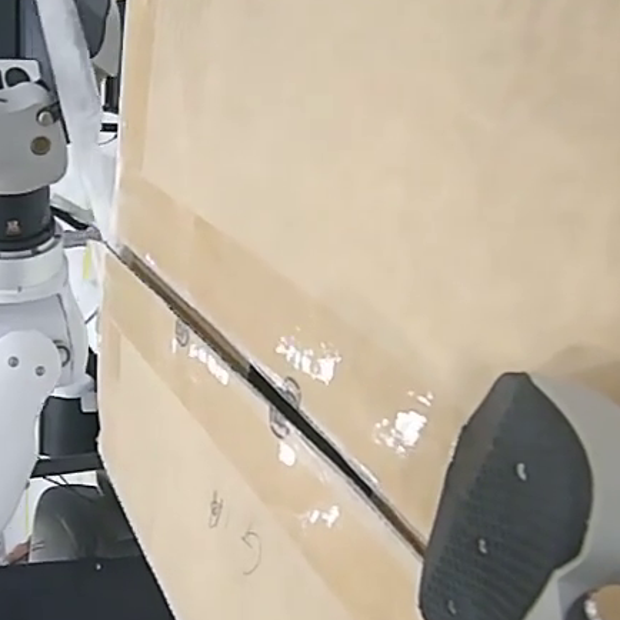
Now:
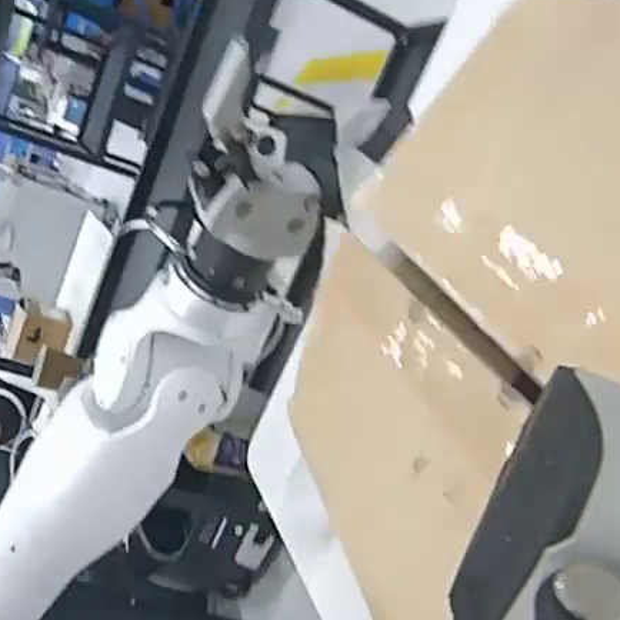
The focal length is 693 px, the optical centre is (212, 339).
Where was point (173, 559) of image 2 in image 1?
hidden
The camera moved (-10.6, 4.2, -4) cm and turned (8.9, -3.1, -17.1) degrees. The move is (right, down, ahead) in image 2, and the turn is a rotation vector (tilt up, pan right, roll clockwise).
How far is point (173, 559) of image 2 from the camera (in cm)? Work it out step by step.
In image 1: hidden, so can't triangulate
Depth ≈ 137.0 cm
